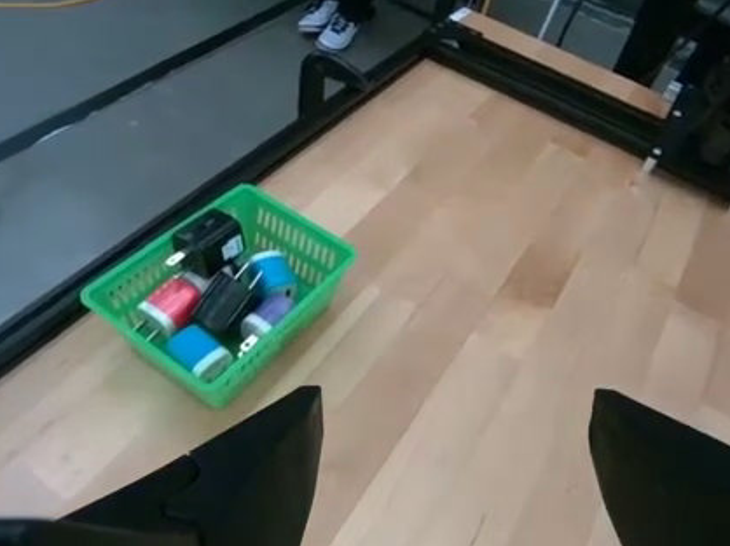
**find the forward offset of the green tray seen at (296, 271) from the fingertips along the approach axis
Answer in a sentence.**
It's 341 millimetres.

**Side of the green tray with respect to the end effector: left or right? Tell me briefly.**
Left, I think.

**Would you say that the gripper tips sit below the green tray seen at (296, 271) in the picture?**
Yes.

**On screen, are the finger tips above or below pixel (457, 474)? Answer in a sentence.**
In the image, the finger tips are above pixel (457, 474).

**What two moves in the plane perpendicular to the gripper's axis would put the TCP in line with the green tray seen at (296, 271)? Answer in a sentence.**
It's 96 millimetres to the left and 68 millimetres down.

